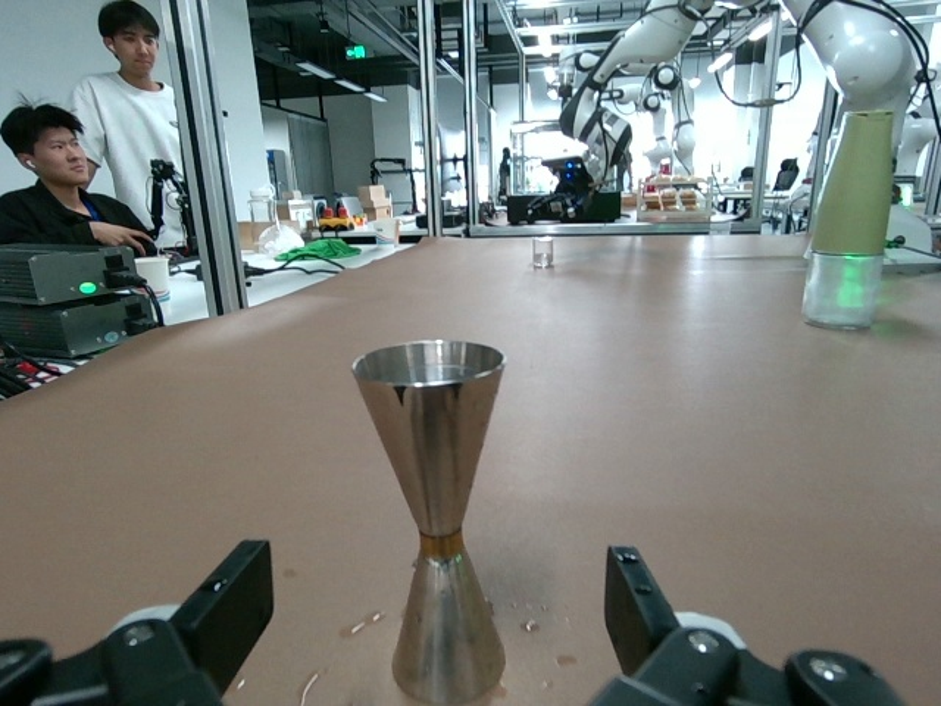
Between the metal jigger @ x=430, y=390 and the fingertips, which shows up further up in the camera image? The metal jigger @ x=430, y=390.
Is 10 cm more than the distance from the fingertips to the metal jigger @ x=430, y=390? Yes.
